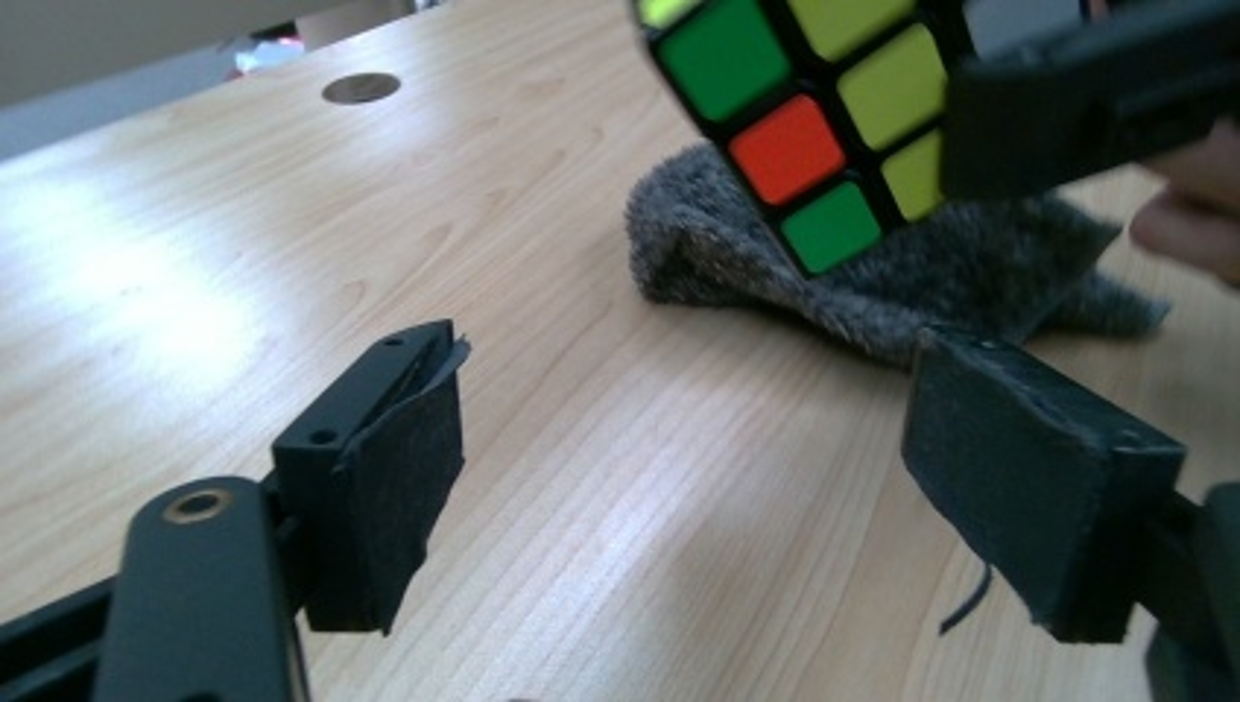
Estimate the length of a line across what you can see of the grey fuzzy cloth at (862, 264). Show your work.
Real span ≈ 20.6 cm
Opposite edges: (626, 228), (1164, 310)
Span in the image = √((1164 - 626)² + (310 - 228)²) = 544 px
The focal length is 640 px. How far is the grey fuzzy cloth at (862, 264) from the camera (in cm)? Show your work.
Depth = focal length · real span / span in the image = 640 · 20.6 / 544 = 24.2 cm
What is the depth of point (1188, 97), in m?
0.091
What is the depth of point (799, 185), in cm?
10.6
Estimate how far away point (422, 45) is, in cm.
45.6
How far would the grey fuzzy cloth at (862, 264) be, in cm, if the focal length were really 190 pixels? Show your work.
Depth = focal length · real span / span in the image = 190 · 20.6 / 544 = 7.2 cm
